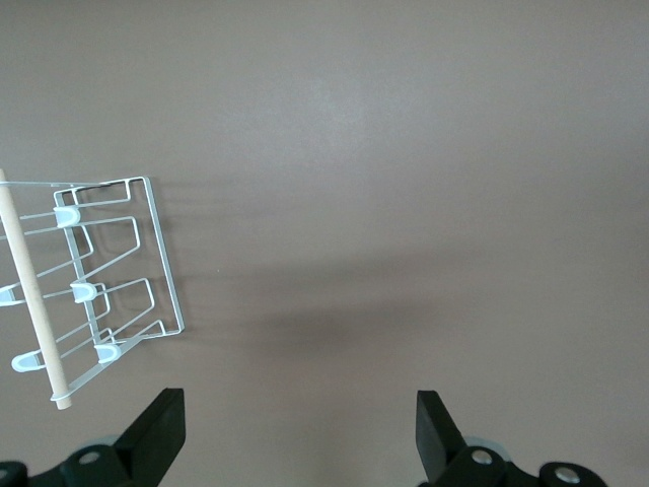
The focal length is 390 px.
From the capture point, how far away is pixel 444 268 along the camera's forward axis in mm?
544

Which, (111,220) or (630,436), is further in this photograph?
(630,436)

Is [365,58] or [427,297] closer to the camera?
[365,58]

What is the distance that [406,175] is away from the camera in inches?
20.59

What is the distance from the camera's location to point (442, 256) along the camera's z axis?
541 mm

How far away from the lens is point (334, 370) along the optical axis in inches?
22.69

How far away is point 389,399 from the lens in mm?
581

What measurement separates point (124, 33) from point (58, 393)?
0.438m

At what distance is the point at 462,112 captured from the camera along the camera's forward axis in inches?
19.93

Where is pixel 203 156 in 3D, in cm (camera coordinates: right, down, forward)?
(-16.7, -12.2, 52.7)

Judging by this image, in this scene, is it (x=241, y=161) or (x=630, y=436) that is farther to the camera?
(x=630, y=436)

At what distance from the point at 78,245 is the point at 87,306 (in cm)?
9.1

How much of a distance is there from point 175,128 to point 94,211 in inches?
6.49

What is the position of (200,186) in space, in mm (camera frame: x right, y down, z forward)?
(-173, -84, 534)

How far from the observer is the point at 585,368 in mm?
564

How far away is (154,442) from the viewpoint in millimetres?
124

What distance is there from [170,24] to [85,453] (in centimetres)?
53.9
